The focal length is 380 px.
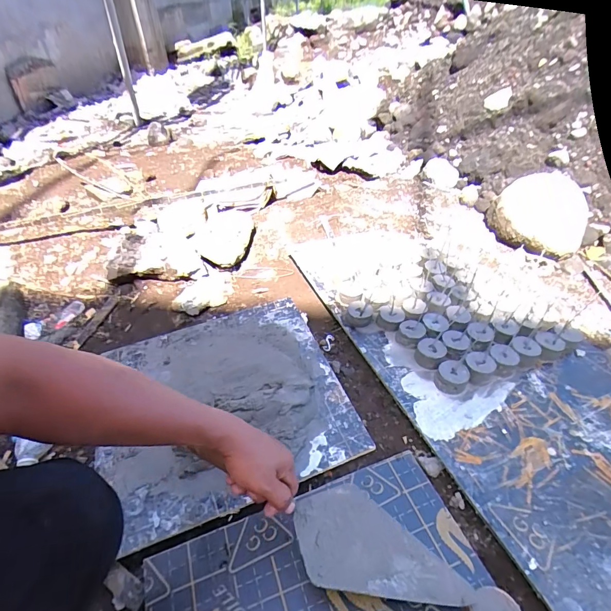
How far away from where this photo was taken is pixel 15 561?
288mm

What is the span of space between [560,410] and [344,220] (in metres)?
0.769

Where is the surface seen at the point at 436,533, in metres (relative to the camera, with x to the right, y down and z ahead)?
(0.183, 0.318, 0.533)

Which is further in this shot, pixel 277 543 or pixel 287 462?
pixel 277 543

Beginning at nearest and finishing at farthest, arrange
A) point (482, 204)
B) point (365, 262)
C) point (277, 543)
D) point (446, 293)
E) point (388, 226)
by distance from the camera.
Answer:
point (277, 543)
point (446, 293)
point (365, 262)
point (388, 226)
point (482, 204)

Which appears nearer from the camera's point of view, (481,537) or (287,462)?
(287,462)

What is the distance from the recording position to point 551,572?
478 mm

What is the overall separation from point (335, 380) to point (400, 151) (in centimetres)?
145.7

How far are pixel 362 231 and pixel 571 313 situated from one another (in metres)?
0.587

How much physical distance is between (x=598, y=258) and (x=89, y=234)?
5.250 feet

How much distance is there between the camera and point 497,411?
2.175 ft

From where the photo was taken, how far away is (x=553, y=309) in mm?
891

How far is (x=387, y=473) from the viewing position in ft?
1.972

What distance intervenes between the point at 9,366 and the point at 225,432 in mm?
220

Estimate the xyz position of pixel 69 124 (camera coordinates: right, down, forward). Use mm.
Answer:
(-1331, -1021, 2161)

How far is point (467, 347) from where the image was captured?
0.740 m

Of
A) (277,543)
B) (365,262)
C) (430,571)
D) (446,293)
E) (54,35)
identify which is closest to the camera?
(430,571)

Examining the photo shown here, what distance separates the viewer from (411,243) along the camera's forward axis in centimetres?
107.1

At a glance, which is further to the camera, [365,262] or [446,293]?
[365,262]

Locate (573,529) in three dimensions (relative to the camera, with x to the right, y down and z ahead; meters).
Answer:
(0.362, 0.302, 0.517)

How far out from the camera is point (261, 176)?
51.56 inches

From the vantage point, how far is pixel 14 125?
2078 mm

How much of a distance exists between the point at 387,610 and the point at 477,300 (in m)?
0.607
